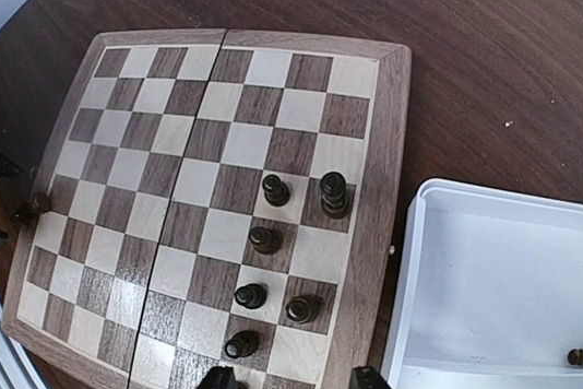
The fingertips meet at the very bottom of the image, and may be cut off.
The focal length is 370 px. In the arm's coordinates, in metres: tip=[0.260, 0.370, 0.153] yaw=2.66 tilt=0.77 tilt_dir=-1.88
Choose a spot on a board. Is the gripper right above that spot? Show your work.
Board: at (175, 125)
Going straight down, the gripper lands at: (327, 345)
Gap right in the image: about -0.101 m
Gap up in the image: about 0.148 m
Image right, in the arm's axes = (cos(yaw), sin(yaw)) = (cos(2.66), sin(2.66)) = (-0.886, 0.463)
Image up, in the arm's axes = (-sin(yaw), cos(yaw)) = (-0.463, -0.886)
Move = gap right * image right + gap up * image up = -0.101 * (-0.886, 0.463) + 0.148 * (-0.463, -0.886) = (0.021, -0.178) m
Target = tip + move = (0.260, 0.370) + (0.021, -0.178) = (0.281, 0.192) m
Length of the move = sqrt(0.021^2 + (-0.178)^2) = 0.179 m
Lined up (within 0.02 m)? 0.179 >= 0.02, so no
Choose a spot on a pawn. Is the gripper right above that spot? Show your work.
Pawn: at (276, 192)
Going straight down, the gripper lands at: (327, 345)
Gap right in the image: about -0.024 m
Gap up in the image: about 0.087 m
Image right, in the arm's axes = (cos(yaw), sin(yaw)) = (cos(2.66), sin(2.66)) = (-0.886, 0.463)
Image up, in the arm's axes = (-sin(yaw), cos(yaw)) = (-0.463, -0.886)
Move = gap right * image right + gap up * image up = -0.024 * (-0.886, 0.463) + 0.087 * (-0.463, -0.886) = (-0.019, -0.088) m
Target = tip + move = (0.260, 0.370) + (-0.019, -0.088) = (0.241, 0.282) m
Length of the move = sqrt((-0.019)^2 + (-0.088)^2) = 0.090 m
Lined up (within 0.02 m)? 0.090 >= 0.02, so no
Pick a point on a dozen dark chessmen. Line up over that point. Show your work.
Dozen dark chessmen: at (304, 309)
Going straight down, the gripper lands at: (327, 345)
Gap right in the image: about -0.011 m
Gap up in the image: about 0.021 m
Image right, in the arm's axes = (cos(yaw), sin(yaw)) = (cos(2.66), sin(2.66)) = (-0.886, 0.463)
Image up, in the arm's axes = (-sin(yaw), cos(yaw)) = (-0.463, -0.886)
Move = gap right * image right + gap up * image up = -0.011 * (-0.886, 0.463) + 0.021 * (-0.463, -0.886) = (0.000, -0.024) m
Target = tip + move = (0.260, 0.370) + (0.000, -0.024) = (0.260, 0.346) m
Length of the move = sqrt(0.000^2 + (-0.024)^2) = 0.024 m
Lined up before the move (within 0.02 m)? 0.024 >= 0.02, so no
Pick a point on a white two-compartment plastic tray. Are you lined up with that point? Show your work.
White two-compartment plastic tray: at (514, 280)
Going straight down, the gripper lands at: (327, 345)
Gap right in the image: about 0.126 m
Gap up in the image: about 0.029 m
Image right, in the arm's axes = (cos(yaw), sin(yaw)) = (cos(2.66), sin(2.66)) = (-0.886, 0.463)
Image up, in the arm's axes = (-sin(yaw), cos(yaw)) = (-0.463, -0.886)
Move = gap right * image right + gap up * image up = 0.126 * (-0.886, 0.463) + 0.029 * (-0.463, -0.886) = (-0.125, 0.033) m
Target = tip + move = (0.260, 0.370) + (-0.125, 0.033) = (0.135, 0.403) m
Length of the move = sqrt((-0.125)^2 + 0.033^2) = 0.129 m
Lined up (within 0.02 m)? 0.129 >= 0.02, so no
